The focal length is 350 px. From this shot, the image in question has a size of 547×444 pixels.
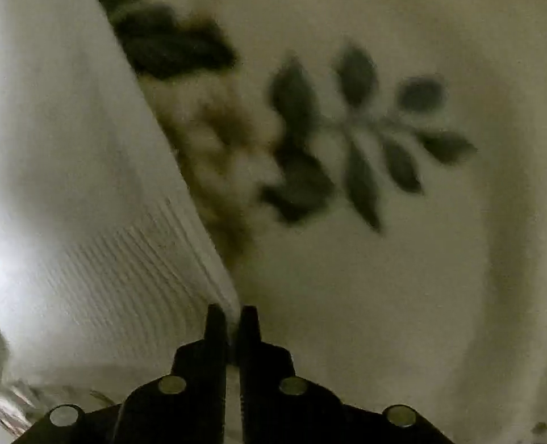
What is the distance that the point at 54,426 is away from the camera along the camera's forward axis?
0.055m

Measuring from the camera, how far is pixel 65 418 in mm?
58

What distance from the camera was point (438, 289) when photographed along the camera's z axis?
0.098 m

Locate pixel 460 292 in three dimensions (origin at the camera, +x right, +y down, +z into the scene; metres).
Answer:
(0.059, 0.021, 0.097)

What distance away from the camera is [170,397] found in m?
0.071

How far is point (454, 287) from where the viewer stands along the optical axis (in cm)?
9.6

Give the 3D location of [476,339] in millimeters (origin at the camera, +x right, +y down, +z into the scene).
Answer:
(72, 40, 103)

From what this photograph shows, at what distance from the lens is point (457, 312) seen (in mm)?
100

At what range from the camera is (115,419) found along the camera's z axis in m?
0.066

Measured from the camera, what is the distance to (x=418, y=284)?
0.098m

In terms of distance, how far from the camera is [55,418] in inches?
2.27

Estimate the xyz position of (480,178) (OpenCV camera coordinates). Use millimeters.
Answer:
(55, -11, 81)
